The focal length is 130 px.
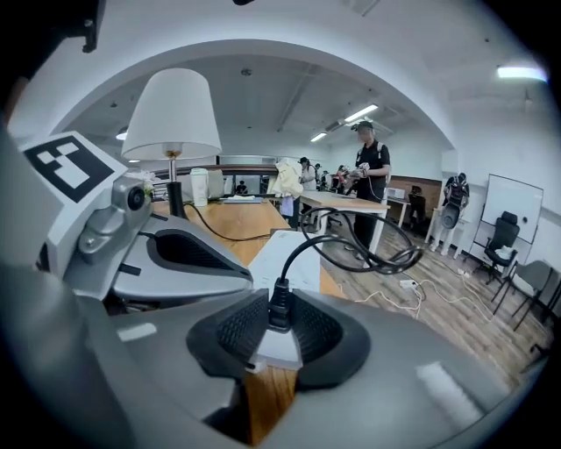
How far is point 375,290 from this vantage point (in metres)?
1.020

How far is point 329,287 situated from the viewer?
6.61 inches

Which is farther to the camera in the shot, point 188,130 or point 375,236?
point 375,236

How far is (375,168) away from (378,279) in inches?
48.20

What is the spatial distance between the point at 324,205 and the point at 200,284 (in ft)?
3.169

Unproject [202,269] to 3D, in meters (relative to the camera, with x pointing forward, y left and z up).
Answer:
(0.089, 0.059, -0.034)

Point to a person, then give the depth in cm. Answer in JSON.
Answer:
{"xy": [365, 181], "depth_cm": 139.2}

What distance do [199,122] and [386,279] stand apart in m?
1.777

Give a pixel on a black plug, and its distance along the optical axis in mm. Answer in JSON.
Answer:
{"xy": [279, 306], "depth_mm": 101}

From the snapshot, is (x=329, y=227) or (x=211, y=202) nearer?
(x=211, y=202)

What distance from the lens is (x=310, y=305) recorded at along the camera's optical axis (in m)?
0.079

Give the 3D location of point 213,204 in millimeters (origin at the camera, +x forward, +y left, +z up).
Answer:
(659, 356, 104)

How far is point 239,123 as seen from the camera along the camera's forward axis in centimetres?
413.4

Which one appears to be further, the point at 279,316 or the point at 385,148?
the point at 385,148

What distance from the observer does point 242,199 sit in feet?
2.474

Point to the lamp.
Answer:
(173, 110)

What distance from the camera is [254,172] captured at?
0.939 meters

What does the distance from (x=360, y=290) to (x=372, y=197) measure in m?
1.055

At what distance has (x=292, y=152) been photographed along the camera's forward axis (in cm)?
519.2

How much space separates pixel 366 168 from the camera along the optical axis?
1.211m
